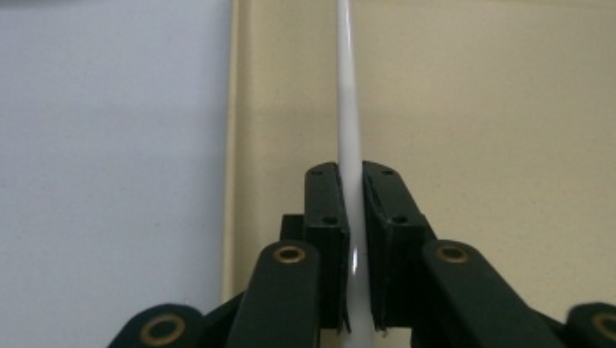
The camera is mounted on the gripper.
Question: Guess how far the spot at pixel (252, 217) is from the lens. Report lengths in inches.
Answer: It's roughly 4.7 inches from the lens.

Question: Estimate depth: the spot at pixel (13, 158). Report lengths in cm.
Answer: I'd estimate 12.3 centimetres.

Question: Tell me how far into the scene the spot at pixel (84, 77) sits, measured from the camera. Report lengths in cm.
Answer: Around 14.7 centimetres.

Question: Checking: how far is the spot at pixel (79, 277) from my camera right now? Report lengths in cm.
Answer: Depth: 10.5 centimetres.

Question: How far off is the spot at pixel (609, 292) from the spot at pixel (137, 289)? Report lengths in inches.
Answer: Straight line: 5.8 inches.

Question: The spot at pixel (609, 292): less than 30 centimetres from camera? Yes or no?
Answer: yes

